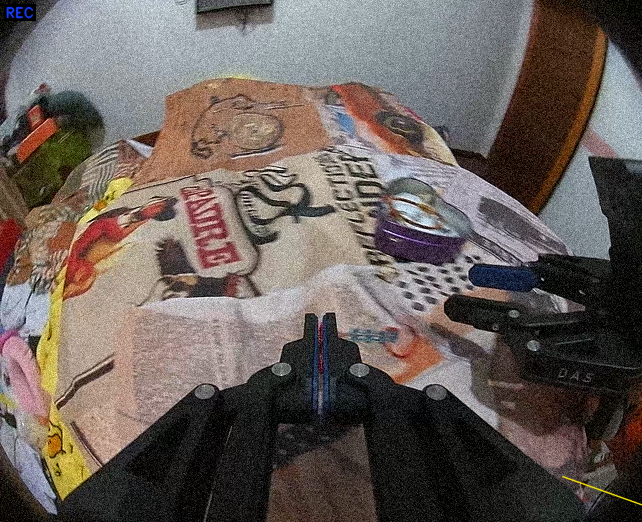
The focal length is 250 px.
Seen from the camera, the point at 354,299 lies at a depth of 6.8 inches.
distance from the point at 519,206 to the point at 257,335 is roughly 16.2 inches
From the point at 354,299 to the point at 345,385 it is 3.9 inches.
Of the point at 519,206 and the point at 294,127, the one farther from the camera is the point at 294,127.
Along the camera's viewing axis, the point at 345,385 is 3.0 inches out.
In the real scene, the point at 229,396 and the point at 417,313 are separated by 5.7 inches, point to point.
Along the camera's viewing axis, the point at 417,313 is 6.7 inches out.
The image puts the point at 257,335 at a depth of 6.4 inches.
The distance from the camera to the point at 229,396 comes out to 2.7 inches.
